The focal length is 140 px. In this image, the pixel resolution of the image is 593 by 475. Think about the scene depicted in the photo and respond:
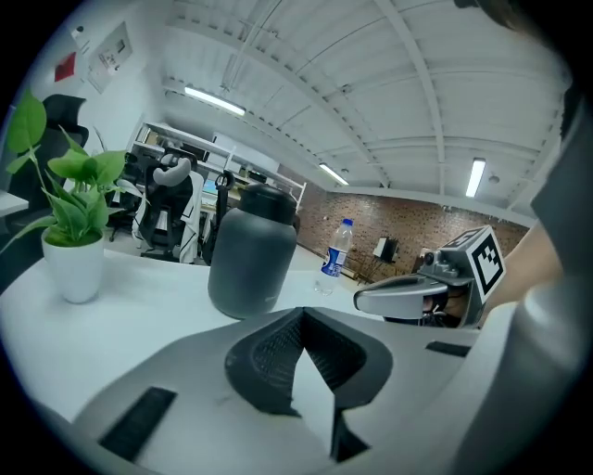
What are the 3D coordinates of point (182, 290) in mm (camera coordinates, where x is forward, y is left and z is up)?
(196, 205, -98)

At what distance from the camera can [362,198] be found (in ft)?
14.615

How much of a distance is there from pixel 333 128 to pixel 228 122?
7.826 ft

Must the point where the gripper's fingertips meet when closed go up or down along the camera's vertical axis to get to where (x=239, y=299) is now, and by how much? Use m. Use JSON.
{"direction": "down", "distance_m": 0.041}

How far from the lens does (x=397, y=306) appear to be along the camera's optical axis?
11.8 cm

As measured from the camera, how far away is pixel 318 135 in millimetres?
2804

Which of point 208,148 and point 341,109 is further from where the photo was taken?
point 208,148

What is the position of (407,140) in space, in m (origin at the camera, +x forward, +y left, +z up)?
(1.863, -1.970, 1.733)

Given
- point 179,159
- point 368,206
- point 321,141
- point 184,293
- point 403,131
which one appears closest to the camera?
point 184,293

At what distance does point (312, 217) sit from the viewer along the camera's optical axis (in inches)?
208.11

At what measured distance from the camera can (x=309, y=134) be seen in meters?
2.819

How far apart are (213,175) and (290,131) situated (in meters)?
2.054

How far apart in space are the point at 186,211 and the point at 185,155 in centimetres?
45.5

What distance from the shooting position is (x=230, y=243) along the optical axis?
0.181 m

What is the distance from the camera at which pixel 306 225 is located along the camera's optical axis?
17.466ft

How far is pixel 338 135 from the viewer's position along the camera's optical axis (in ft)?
8.414

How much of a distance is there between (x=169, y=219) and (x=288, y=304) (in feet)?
4.065

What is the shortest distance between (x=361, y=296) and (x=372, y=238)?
14.893 ft

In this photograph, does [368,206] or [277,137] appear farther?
[368,206]

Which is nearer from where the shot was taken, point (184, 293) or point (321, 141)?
point (184, 293)

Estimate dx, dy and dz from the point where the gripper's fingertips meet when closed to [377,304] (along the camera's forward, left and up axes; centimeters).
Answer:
(1.9, -7.6, -2.1)

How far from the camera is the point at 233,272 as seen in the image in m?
0.183

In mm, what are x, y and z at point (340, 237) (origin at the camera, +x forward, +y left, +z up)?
(386, -118, -7)

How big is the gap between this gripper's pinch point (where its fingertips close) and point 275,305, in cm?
19.7

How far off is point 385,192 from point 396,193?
0.329 metres

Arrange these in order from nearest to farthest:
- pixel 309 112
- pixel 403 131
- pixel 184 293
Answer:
pixel 184 293 < pixel 403 131 < pixel 309 112

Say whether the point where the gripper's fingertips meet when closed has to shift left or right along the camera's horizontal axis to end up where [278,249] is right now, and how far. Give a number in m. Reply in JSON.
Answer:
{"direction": "left", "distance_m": 0.038}
